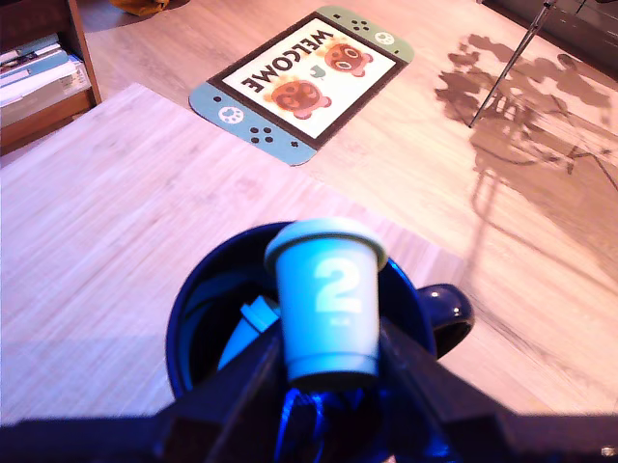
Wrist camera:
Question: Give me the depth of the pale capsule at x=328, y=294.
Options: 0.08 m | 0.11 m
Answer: 0.11 m

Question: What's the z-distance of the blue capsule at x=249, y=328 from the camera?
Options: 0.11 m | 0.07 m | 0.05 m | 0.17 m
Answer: 0.17 m

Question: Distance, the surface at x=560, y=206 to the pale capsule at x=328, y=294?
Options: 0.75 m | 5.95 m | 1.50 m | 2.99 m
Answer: 1.50 m

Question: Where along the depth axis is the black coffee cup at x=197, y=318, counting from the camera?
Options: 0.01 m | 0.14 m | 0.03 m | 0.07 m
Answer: 0.14 m

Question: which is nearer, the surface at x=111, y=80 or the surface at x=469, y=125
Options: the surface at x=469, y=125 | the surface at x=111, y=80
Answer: the surface at x=111, y=80

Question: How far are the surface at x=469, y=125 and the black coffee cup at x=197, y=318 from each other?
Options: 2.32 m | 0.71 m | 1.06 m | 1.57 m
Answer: 1.57 m

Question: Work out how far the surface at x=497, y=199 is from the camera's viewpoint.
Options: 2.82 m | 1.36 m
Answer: 1.36 m

